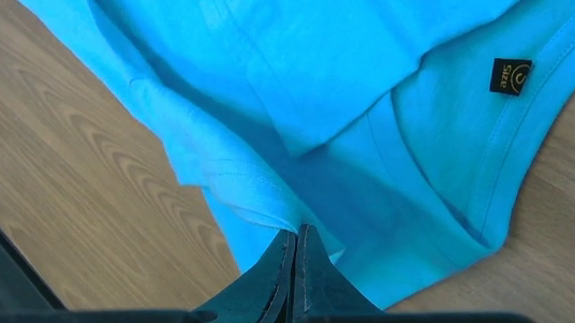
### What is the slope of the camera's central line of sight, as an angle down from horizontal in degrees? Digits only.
57

